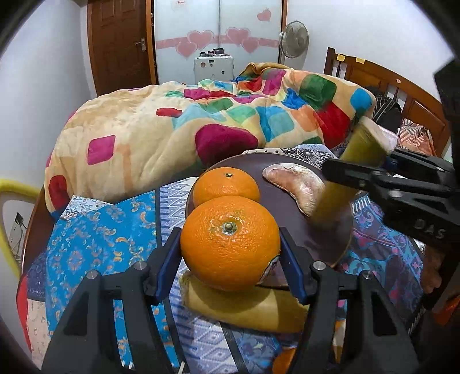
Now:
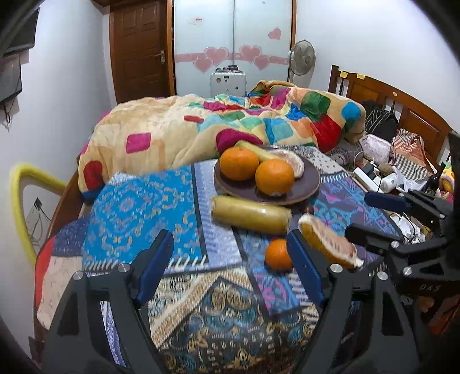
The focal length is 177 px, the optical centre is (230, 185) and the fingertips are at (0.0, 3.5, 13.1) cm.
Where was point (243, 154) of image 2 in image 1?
[228, 185]
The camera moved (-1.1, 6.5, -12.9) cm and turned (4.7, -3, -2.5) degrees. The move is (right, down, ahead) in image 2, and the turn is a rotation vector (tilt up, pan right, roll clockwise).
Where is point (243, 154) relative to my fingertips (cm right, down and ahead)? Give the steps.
Same point in image 1: (228, 185)
Lens distortion: small
With the camera's turn undone = (228, 185) rotated by (-4.7, 3, 2.5) degrees = (237, 200)
Parallax in y = 200 − 154 = 46 px
Pixels from centre = 200 − 185 = 15 px
Depth = (focal length × move down − pixels from centre × move ahead) / parallax = (177 × 6.5 − 15 × (-12.9)) / 46 = (1150.5 − (-193.5)) / 46 = 1344 / 46 = 29.2 cm
Right of the camera = (x − centre x) × depth / focal length = (243 − 230) × 29.2 / 177 = 2.1 cm
Down from the camera = (y − centre y) × depth / focal length = (154 − 185) × 29.2 / 177 = -5.1 cm
Offset = (right, down, depth) − fingertips = (2.1, -5.1, 29.2) − (0.0, 3.5, 13.1) = (2.1, -8.6, 16.1) cm
Would closing now pinch that exact spot? no
